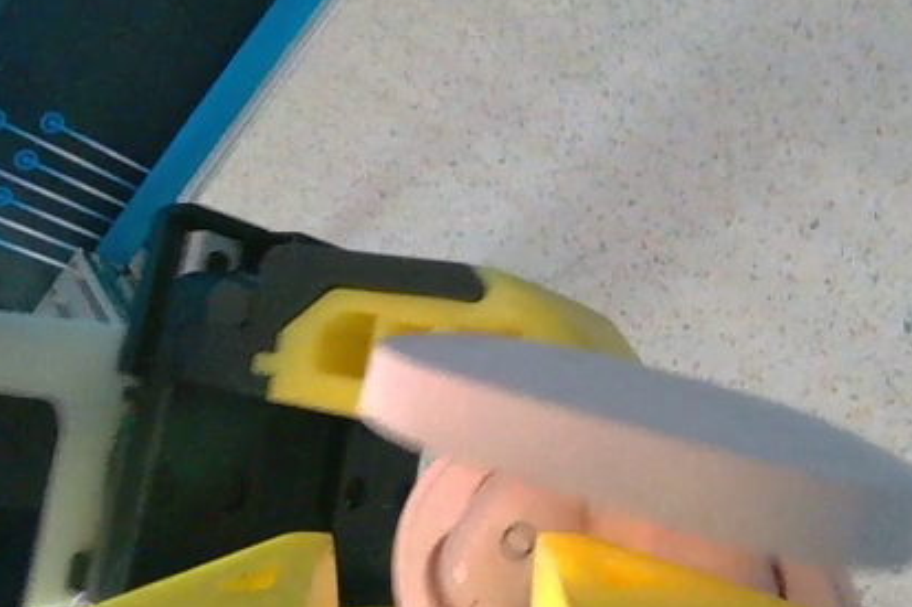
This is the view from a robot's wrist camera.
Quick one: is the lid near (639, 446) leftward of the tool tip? No
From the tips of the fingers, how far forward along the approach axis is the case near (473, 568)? It's 0.5 in.
